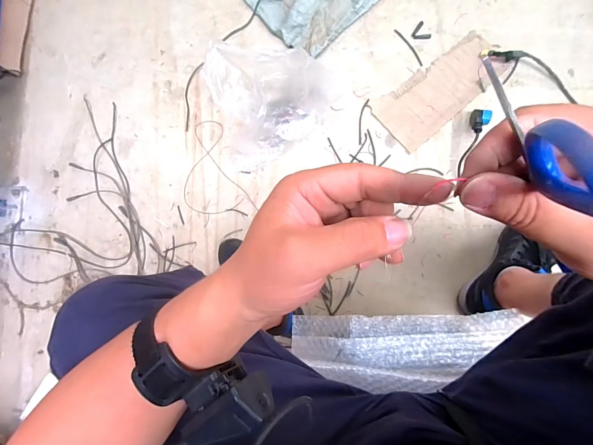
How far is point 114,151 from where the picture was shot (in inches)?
33.83

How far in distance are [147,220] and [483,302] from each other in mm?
814

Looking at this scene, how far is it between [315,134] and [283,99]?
111 millimetres

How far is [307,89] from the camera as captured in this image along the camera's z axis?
2.158 feet

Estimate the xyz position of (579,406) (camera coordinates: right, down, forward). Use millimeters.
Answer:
(260, 169, 284)

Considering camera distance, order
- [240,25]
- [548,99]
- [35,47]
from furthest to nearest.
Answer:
[35,47], [240,25], [548,99]

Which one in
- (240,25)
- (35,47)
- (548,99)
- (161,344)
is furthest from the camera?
(35,47)

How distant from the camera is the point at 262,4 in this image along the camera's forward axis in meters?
0.81

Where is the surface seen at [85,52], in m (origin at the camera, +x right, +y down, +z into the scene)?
(-0.614, -0.494, 0.903)

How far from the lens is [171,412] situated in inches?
8.99

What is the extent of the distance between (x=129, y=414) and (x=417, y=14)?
3.038ft

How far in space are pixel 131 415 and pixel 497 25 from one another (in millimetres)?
978

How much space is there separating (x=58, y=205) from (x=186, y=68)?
20.72 inches

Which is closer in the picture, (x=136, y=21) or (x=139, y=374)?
(x=139, y=374)

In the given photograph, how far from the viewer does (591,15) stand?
0.71 m

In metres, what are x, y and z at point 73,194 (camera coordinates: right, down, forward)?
(-0.631, -0.079, 0.877)

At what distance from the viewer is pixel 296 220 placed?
16.8 cm

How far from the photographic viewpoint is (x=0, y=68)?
869 mm

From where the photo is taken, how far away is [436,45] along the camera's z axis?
73.9 centimetres

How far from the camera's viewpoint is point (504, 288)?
1.850ft

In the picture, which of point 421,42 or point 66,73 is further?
point 66,73

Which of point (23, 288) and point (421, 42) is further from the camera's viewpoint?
point (23, 288)

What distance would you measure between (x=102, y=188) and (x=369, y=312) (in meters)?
0.78
